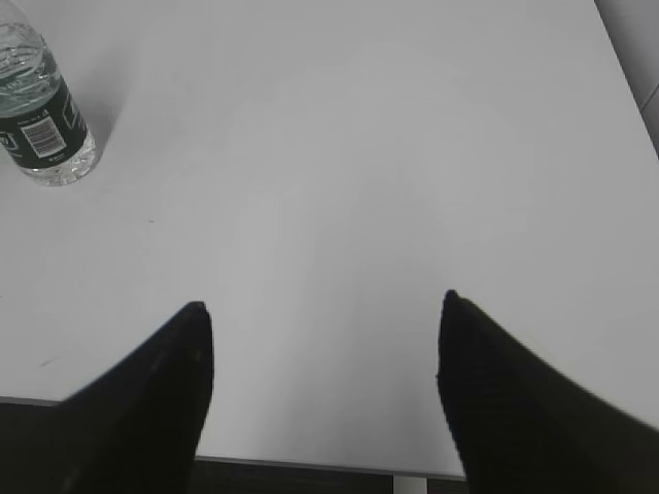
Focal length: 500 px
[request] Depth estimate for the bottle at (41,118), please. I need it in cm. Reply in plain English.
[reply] Roughly 35.7 centimeters from the viewpoint.
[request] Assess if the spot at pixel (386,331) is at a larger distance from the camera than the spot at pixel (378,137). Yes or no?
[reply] No
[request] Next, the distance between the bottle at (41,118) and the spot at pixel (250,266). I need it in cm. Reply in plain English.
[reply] Close to 17.8 centimeters.
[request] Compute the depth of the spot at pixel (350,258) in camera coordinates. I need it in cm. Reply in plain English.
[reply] Somewhere near 38.0 centimeters.
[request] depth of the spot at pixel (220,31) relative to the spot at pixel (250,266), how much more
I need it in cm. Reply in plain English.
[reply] I'd say 16.3 centimeters.
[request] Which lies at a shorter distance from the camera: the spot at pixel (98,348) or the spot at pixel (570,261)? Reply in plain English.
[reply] The spot at pixel (98,348), I think.
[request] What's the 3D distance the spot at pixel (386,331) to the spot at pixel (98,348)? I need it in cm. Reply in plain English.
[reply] approx 19.2 centimeters
